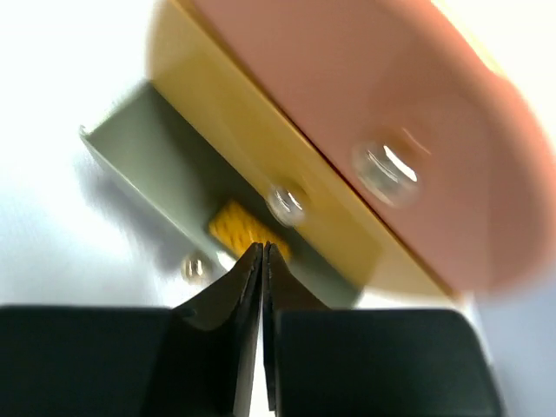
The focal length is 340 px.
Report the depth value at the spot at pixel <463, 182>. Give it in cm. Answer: 12.6 centimeters
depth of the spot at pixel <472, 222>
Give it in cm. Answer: 13.9 centimeters
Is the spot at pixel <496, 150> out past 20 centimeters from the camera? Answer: No
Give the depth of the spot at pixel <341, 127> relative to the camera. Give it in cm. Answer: 14.2 centimeters
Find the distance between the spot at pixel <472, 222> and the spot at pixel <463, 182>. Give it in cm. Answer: 2.3 centimeters
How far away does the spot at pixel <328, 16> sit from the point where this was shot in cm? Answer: 11.0 centimeters
